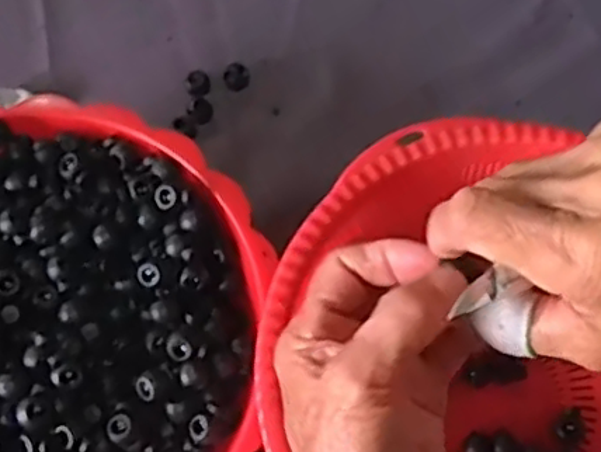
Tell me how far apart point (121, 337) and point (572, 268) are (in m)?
0.23

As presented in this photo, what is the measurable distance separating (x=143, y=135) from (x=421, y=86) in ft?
0.61

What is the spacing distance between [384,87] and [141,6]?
167mm

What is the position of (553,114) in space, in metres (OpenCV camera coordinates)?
(0.152, -0.067, 0.477)

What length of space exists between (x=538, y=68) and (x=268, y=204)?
0.19m

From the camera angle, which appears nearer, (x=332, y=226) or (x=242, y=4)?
(x=332, y=226)

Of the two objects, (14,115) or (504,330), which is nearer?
(504,330)

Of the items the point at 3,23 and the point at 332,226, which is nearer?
the point at 332,226

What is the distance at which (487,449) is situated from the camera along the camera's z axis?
403 millimetres

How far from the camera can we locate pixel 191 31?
1.660 feet

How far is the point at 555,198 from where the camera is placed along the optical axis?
240mm

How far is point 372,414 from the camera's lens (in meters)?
0.25

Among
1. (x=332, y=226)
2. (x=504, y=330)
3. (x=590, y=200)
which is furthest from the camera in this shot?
(x=332, y=226)

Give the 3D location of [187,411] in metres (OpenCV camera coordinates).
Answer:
(-0.053, 0.087, 0.365)

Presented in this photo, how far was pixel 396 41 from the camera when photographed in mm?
504

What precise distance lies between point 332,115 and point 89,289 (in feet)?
0.64

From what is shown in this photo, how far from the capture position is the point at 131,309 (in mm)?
384

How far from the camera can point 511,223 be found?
0.772ft

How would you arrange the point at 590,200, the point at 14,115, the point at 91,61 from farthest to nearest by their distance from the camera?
the point at 91,61, the point at 14,115, the point at 590,200

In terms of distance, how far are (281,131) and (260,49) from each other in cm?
5.6

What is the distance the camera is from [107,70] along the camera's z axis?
0.50 metres

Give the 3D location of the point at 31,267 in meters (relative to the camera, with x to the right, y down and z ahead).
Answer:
(-0.132, 0.020, 0.381)

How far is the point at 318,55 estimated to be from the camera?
502mm
